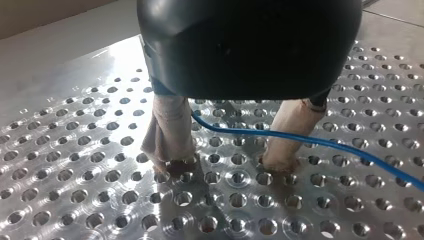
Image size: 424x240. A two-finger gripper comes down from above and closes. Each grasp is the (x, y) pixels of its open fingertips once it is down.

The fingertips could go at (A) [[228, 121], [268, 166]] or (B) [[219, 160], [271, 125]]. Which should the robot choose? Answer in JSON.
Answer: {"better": "B", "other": "slips"}

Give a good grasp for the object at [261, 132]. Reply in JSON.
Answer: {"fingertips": [[227, 156], [261, 127]]}

